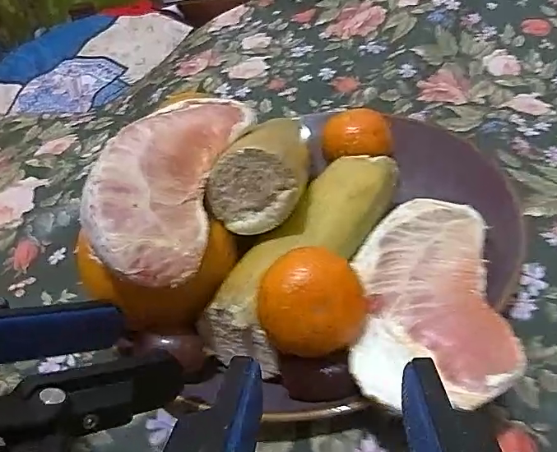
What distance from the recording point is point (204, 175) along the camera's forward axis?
185mm

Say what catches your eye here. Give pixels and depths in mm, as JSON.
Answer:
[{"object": "small mandarin", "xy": [310, 299], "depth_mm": 147}]

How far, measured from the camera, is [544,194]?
24.6 cm

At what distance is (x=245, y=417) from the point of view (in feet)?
0.31

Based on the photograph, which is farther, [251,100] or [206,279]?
[251,100]

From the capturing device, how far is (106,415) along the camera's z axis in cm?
12.0

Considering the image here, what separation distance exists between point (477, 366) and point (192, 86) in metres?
0.40

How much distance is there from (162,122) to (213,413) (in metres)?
0.13

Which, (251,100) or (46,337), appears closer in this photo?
(46,337)

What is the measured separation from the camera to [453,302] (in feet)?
0.51

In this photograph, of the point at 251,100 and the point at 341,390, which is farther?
the point at 251,100

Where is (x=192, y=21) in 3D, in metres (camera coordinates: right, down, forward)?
(-0.179, -0.410, 0.960)

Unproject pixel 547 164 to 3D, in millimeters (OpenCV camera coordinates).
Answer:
(163, -39, 279)

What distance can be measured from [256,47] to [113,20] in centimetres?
63.6

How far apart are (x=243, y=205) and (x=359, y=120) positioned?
97mm

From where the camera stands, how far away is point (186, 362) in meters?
0.18

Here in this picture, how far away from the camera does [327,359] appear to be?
0.517ft

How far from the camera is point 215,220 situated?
0.19 meters
